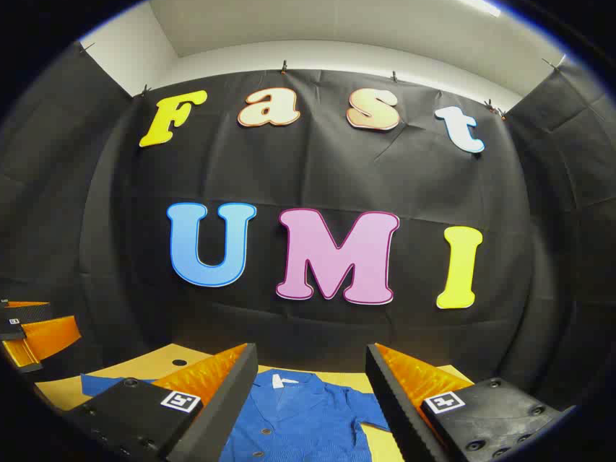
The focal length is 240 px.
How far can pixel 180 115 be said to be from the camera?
0.73m

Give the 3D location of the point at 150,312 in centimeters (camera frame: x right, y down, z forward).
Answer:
(-64.3, 36.6, 71.6)

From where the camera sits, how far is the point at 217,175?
2.412 feet

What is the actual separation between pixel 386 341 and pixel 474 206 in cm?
61.9

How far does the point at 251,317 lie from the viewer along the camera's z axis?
2.308 ft

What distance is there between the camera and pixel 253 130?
0.75 m

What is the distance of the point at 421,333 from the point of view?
63.9 centimetres

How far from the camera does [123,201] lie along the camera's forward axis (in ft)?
2.34

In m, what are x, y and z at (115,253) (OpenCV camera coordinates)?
(-0.783, 0.085, 0.684)

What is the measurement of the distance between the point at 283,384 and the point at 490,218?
3.193ft

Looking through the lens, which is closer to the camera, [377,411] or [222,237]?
[377,411]

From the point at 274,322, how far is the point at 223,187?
1.768 feet

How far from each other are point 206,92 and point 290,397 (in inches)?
51.76

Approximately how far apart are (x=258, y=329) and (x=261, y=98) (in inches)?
39.07

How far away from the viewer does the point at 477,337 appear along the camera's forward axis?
0.60 meters

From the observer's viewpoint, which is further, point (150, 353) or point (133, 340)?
point (133, 340)

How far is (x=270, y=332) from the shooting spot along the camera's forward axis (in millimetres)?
696

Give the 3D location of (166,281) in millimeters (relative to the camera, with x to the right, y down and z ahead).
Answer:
(-524, 202, 714)

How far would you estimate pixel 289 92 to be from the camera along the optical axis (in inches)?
30.10

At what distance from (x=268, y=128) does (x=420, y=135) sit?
0.56m

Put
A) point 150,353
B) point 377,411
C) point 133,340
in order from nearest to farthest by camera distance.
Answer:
point 377,411, point 150,353, point 133,340

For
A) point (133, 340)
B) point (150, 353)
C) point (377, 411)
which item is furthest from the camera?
point (133, 340)
